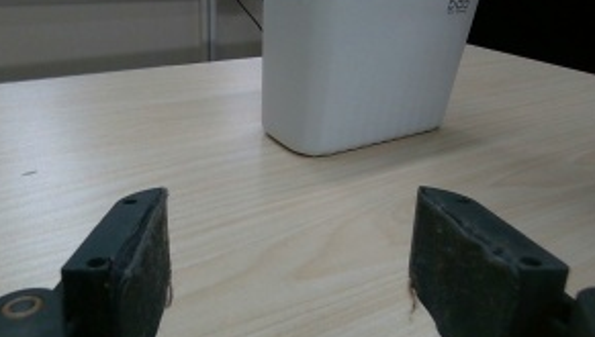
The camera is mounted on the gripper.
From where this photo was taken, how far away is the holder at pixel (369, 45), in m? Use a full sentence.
The z-distance from the camera to the holder at pixel (369, 45) is 0.280 m.
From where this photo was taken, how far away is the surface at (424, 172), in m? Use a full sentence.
The z-distance from the camera to the surface at (424, 172) is 0.299 m.
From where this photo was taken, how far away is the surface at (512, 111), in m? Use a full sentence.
The z-distance from the camera to the surface at (512, 111) is 0.430 m.
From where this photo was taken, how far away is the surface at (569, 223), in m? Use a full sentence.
The z-distance from the camera to the surface at (569, 223) is 0.259 m.
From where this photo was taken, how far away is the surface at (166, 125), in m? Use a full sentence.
The z-distance from the camera to the surface at (166, 125) is 0.331 m.
